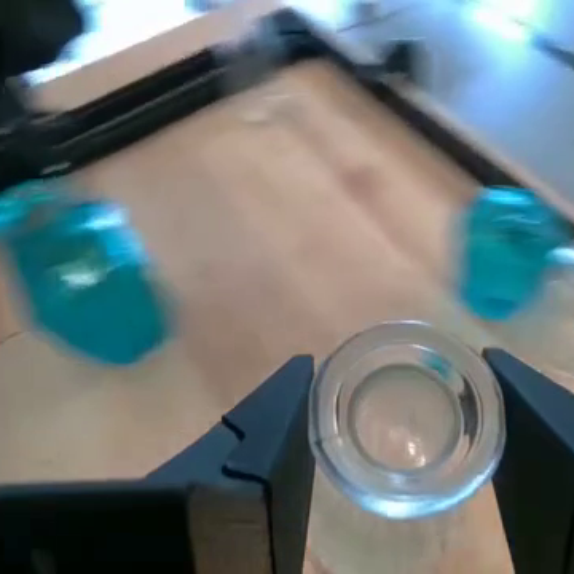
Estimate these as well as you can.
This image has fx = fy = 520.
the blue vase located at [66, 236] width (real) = 6.8 centimeters
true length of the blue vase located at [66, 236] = 12.7 centimeters
